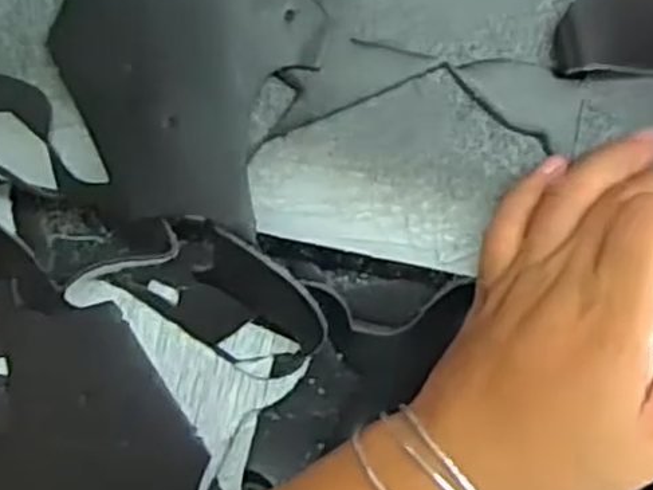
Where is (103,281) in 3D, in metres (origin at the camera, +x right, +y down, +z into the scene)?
(-0.090, 0.015, 0.354)

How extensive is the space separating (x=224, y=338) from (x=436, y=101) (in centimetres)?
13.3

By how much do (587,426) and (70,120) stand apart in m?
0.222

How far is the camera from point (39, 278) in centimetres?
36.6

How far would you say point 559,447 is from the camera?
0.282m

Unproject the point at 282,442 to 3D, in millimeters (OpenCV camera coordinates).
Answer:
(-19, 85, 374)

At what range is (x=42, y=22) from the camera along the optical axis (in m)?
0.342

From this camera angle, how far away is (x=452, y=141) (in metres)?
0.339

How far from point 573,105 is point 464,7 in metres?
0.057

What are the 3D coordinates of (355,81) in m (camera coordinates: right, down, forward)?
(0.012, -0.063, 0.338)

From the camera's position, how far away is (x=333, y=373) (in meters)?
0.371

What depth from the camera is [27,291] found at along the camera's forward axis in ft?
1.196

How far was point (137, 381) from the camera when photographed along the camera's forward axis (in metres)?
0.358

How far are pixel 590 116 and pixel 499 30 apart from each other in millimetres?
49

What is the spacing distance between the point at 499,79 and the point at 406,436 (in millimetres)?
142

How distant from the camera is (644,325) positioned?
27.8 cm

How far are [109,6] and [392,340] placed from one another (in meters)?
0.175

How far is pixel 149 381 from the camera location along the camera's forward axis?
0.359m
